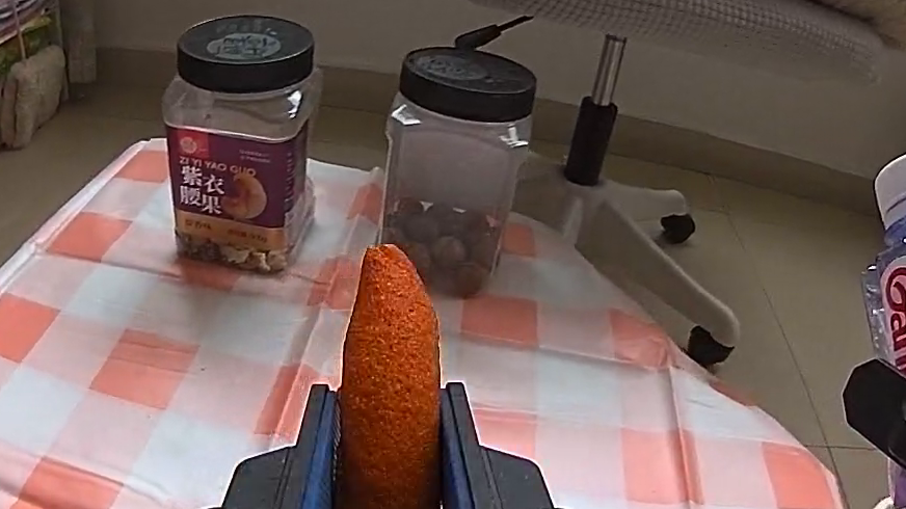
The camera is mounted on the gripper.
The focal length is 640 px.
Question: Does the jar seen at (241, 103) exceed the width that fits between gripper fingers opened to 1.9 inches? Return a boolean.
Answer: true

Question: Would the jar have to shift to the right or to the left to be centred horizontally in the shot?
Answer: right

